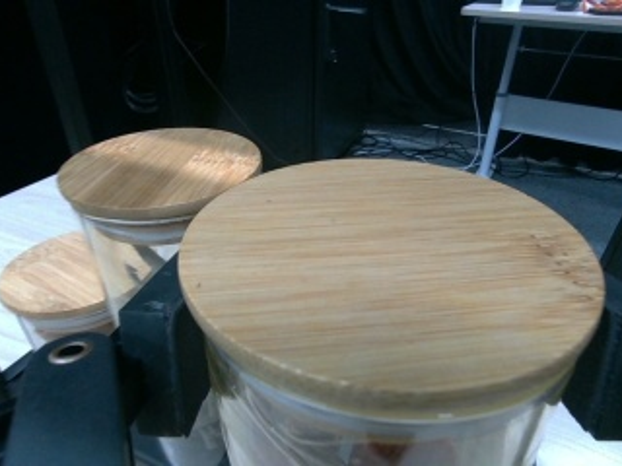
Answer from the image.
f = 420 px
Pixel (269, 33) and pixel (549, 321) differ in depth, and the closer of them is pixel (549, 321).
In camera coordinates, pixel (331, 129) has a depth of 177 cm.
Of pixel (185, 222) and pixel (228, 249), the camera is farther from pixel (185, 222).
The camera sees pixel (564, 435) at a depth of 23 cm.
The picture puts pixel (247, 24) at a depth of 152 cm.
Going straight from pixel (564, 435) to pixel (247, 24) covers 160 cm.
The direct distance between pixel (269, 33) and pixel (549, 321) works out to 164 cm.
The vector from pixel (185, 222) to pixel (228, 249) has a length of 7 cm.
